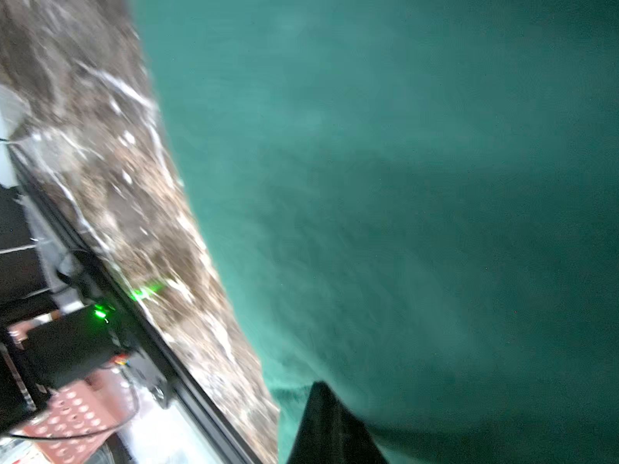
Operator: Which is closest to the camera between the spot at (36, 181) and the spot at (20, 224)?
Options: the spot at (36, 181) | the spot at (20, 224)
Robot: the spot at (36, 181)
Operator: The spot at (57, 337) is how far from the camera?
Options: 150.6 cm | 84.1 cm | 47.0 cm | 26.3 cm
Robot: 26.3 cm
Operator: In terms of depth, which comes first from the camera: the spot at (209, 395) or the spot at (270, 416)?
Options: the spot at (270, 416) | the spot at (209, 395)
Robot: the spot at (270, 416)
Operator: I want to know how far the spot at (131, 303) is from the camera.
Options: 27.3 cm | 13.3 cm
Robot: 27.3 cm
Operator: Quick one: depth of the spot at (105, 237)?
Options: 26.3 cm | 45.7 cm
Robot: 26.3 cm
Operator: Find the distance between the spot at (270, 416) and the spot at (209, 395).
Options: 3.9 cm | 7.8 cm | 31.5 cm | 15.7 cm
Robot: 7.8 cm
